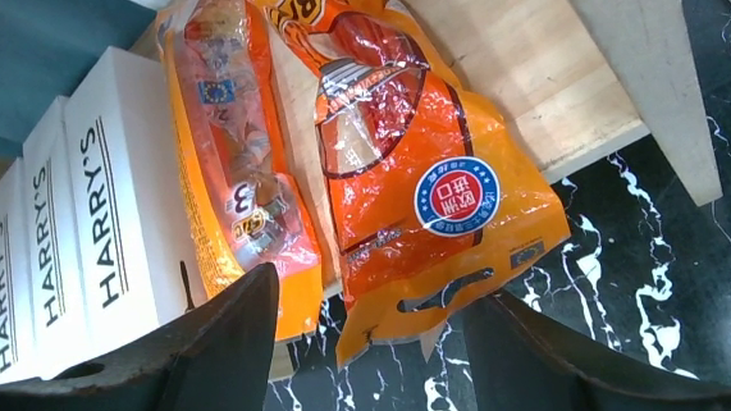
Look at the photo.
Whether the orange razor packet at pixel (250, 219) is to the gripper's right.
nope
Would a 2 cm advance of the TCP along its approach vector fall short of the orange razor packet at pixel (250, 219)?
yep
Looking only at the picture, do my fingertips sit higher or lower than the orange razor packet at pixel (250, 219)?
lower
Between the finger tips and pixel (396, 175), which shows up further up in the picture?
pixel (396, 175)
